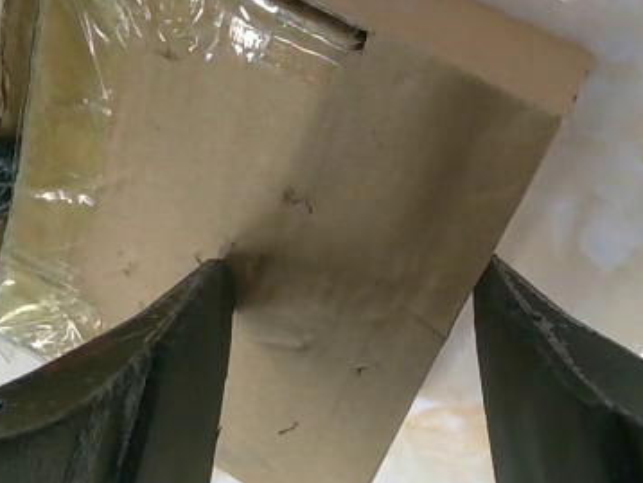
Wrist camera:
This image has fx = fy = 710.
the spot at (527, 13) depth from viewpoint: 15.8 cm
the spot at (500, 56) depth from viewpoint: 12.5 cm
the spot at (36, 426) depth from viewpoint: 6.9 cm
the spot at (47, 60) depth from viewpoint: 14.4 cm
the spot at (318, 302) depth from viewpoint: 14.3 cm
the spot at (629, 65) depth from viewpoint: 15.4 cm
